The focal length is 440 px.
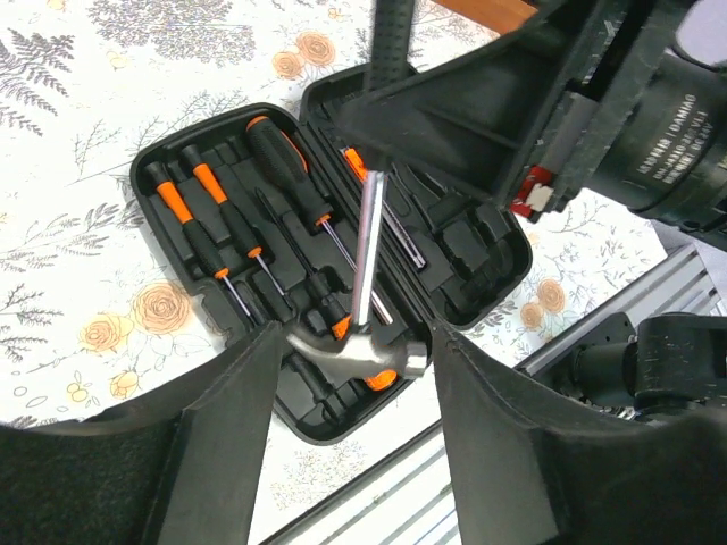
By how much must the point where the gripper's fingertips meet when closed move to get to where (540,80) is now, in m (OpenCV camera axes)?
(0.070, -0.095, 0.018)

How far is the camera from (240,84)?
38.5 centimetres

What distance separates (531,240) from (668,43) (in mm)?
362

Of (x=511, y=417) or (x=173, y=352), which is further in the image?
(x=173, y=352)

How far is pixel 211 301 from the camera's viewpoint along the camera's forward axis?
30.0 cm

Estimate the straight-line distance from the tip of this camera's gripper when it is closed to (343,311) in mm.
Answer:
198

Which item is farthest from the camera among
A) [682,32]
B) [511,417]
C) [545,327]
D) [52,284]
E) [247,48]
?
[682,32]

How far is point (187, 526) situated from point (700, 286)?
0.73 meters

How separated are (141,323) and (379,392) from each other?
0.18m

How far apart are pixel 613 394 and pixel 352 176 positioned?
0.32 metres

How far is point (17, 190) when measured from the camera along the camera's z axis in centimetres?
29.6

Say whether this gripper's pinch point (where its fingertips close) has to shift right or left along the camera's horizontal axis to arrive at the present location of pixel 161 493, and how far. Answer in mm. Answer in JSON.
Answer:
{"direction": "left", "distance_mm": 26}

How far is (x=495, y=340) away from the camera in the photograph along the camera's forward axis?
43.7 cm

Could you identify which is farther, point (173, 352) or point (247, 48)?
point (247, 48)

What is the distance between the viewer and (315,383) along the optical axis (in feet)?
1.07

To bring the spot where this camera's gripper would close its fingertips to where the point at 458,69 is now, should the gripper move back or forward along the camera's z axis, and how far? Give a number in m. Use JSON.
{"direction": "forward", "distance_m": 0.025}

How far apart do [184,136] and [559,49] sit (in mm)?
260

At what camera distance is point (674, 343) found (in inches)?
14.07

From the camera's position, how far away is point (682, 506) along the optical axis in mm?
39

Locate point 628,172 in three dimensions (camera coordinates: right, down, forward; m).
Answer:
(0.100, -0.041, 0.167)

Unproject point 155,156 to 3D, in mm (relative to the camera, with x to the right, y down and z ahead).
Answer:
(-149, -87, 310)

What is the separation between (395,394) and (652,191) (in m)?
0.23

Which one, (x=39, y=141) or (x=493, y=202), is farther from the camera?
(x=39, y=141)

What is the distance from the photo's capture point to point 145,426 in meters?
0.07

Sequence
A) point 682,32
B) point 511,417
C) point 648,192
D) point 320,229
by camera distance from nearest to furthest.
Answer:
point 511,417 → point 648,192 → point 320,229 → point 682,32

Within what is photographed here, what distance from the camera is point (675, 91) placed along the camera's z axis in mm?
156

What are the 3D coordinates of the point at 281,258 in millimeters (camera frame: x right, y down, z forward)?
(-65, -16, 337)
